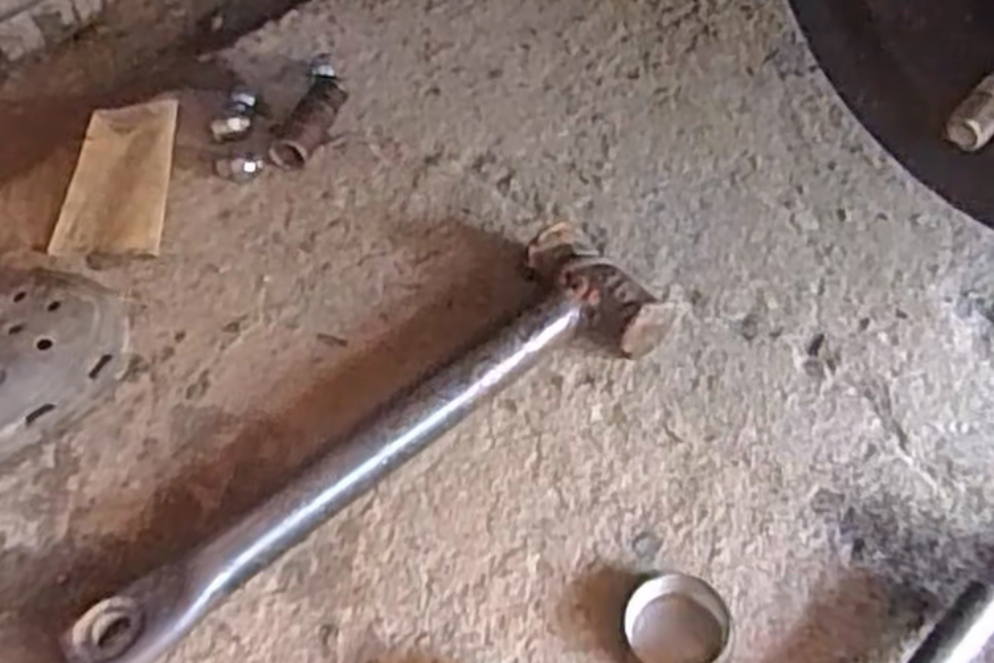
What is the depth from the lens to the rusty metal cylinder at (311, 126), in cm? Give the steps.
Edge pixels: (340, 79), (278, 169)
True size across the view ~ 7.8 cm
Apparent size = sqrt((340 - 278)**2 + (169 - 79)**2) = 109 px
Focal length ~ 1020 px
Distance = focal length * true size / apparent size = 1020 * 7.8 / 109 = 73.0 cm
